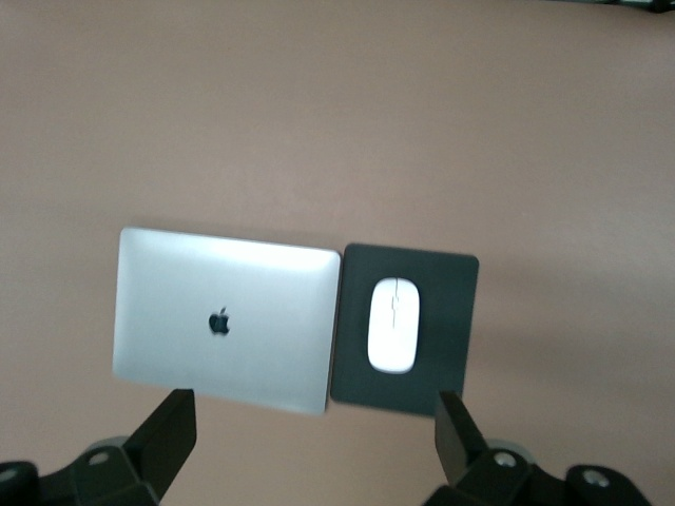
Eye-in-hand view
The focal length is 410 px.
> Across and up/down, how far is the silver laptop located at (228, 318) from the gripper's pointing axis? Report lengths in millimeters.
You'd move 136 mm to the left and 50 mm down.
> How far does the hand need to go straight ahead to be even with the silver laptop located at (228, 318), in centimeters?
Roughly 36.3 cm.
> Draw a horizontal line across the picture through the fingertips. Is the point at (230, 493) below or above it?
The point at (230, 493) appears below the fingertips in the picture.
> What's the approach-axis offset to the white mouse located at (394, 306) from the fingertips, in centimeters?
Around 33.1 cm forward.
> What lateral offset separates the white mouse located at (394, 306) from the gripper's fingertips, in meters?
Best guess: 0.075 m to the right.
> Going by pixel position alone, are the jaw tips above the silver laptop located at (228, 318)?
No.
